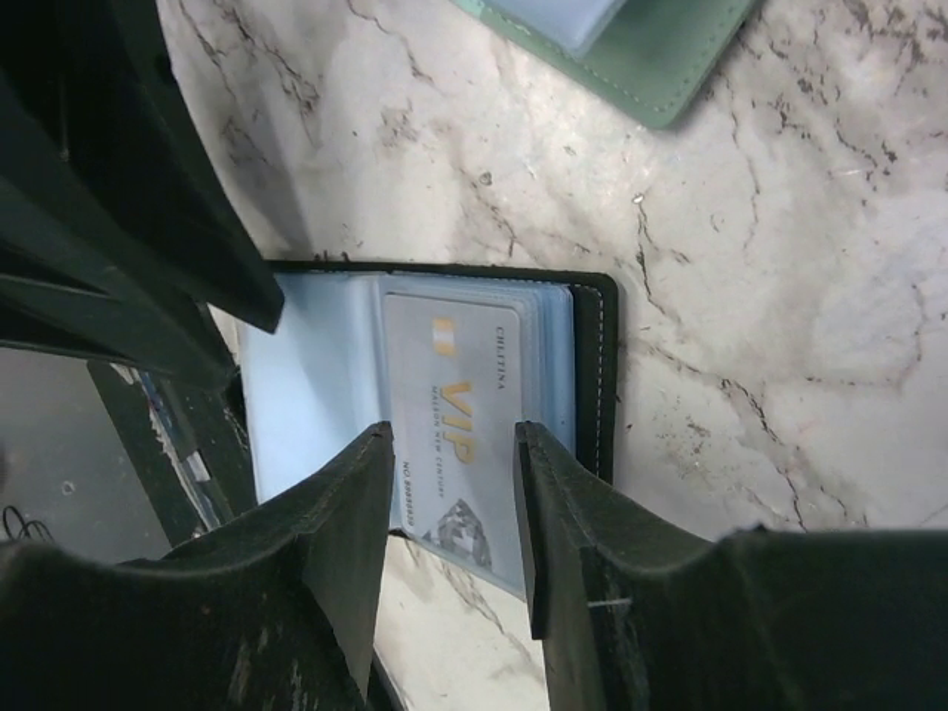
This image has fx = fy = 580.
For the pale green case at (649, 62), the stationary target, which direction must the credit card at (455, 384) be moved horizontally in the image?
A. right
B. left
A.
Would the fingertips overshoot the level of the pale green case at (649, 62) were the gripper moved 75 millimeters forward along its axis?
A. No
B. Yes
B.
